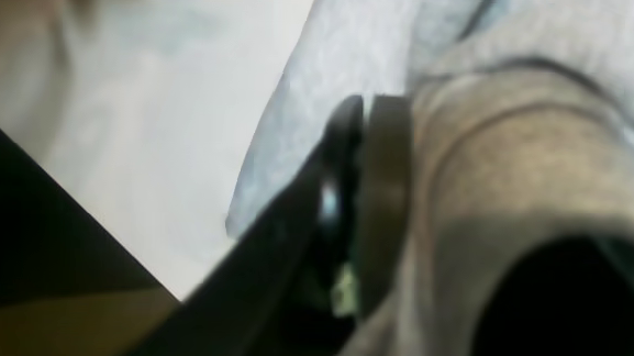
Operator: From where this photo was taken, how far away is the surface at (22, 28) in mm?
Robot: It's roughly 435 millimetres from the lens.
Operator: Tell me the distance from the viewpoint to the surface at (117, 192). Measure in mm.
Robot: Roughly 361 millimetres from the viewpoint.
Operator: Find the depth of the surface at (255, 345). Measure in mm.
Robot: Roughly 68 millimetres.
